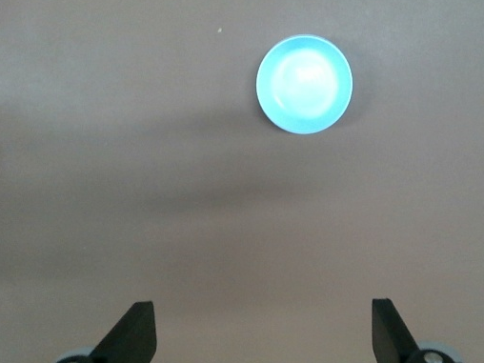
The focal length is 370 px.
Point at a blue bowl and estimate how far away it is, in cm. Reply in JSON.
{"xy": [304, 84], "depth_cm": 49.7}
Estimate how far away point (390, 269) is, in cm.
56.9
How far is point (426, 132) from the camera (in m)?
0.51
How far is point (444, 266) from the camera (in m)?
0.56
